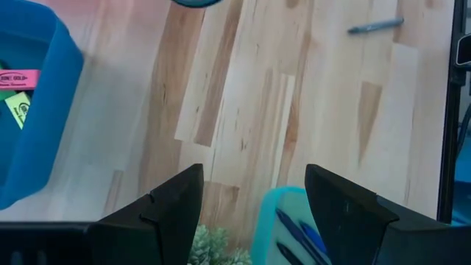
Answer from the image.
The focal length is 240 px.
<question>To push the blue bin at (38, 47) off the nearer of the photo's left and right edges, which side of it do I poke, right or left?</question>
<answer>Right</answer>
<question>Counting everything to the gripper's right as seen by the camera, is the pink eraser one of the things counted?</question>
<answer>No</answer>
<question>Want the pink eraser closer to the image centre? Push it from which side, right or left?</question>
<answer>Left</answer>
